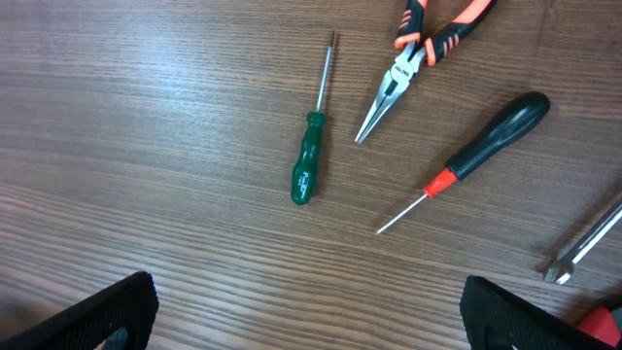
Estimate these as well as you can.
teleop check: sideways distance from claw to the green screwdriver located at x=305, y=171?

Left: 0.3 cm.

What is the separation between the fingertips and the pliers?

Roughly 19.6 cm.

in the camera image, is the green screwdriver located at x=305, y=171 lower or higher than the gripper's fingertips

Higher.

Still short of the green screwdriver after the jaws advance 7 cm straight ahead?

Yes.

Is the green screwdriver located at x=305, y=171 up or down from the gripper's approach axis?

Down.

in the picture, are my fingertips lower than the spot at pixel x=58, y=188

Yes.

